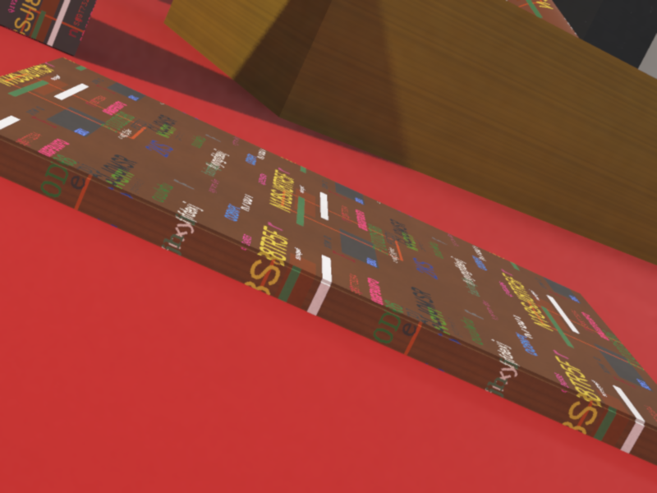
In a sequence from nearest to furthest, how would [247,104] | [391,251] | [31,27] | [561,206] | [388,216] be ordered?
[391,251]
[388,216]
[31,27]
[247,104]
[561,206]

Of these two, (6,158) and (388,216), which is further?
(388,216)

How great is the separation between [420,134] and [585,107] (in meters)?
0.124

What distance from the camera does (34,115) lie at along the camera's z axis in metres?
0.326

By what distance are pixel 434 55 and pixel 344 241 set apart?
34.5cm

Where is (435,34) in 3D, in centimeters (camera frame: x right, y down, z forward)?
(6.6, -13.0, 66.9)

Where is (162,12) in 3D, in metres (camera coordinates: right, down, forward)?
(-0.144, -0.202, 0.943)

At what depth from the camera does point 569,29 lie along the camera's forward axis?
0.856 meters

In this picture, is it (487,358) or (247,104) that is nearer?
(487,358)

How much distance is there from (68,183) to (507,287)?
0.183m

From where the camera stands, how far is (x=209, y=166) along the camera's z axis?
1.218 ft

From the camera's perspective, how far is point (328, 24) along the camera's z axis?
63.9 cm

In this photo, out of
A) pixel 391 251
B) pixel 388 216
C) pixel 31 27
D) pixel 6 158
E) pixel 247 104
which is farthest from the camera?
pixel 247 104

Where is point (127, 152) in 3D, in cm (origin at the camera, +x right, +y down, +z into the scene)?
(-6.2, -2.9, 33.6)

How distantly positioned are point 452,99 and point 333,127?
0.082 metres

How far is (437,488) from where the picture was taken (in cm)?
22.4

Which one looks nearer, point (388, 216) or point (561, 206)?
point (388, 216)

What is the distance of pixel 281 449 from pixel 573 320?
8.72 inches

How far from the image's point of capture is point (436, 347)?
0.303 m

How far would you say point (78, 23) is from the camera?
516 millimetres

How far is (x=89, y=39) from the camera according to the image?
0.598 m

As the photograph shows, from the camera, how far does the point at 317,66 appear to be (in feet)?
2.120

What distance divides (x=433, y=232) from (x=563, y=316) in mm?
71
